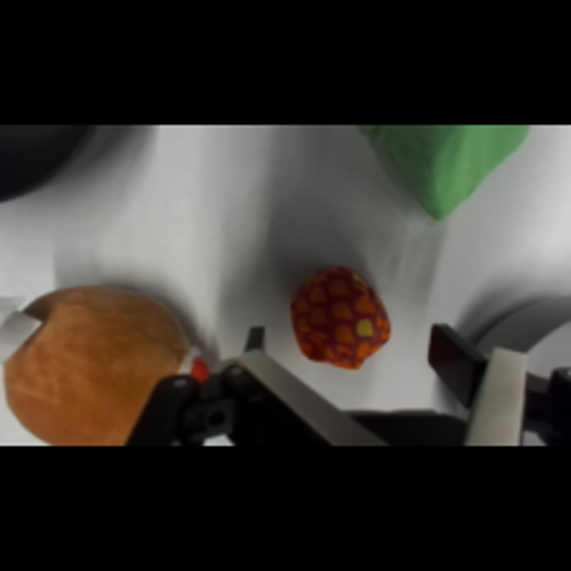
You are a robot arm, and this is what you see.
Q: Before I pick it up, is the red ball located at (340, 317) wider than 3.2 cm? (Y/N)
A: Y.
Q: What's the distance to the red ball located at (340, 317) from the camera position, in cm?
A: Depth: 18.5 cm.
